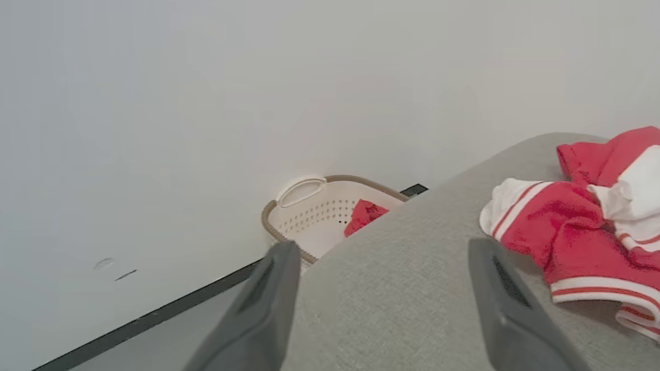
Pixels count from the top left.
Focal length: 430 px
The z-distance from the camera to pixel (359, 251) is 35.2 centimetres.
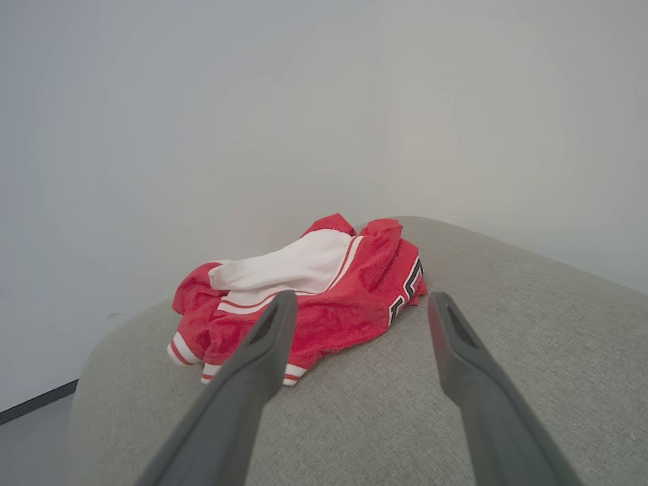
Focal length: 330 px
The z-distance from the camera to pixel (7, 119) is 60.5 centimetres.
